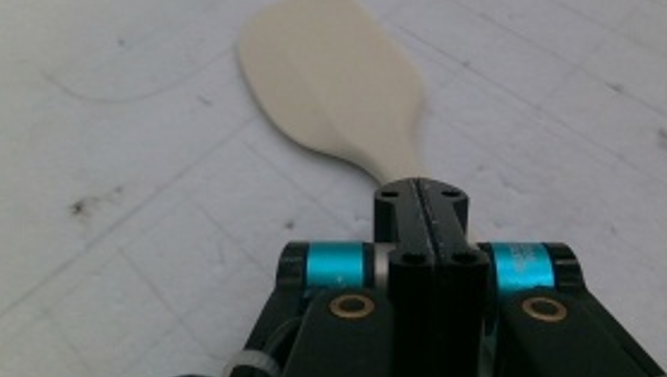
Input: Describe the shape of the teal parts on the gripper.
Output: Short cylinders
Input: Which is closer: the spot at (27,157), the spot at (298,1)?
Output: spot at (27,157)
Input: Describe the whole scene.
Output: A black robotic gripper with shiny teal cylindrical parts is closed near the handle of a beige, spatula-like utensil. Beneath it is a pale, worn surface marked with faint lines, scuffs and dark specks.
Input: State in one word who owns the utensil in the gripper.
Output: Unknown
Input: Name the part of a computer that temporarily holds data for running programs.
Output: RAM (random-access memory)
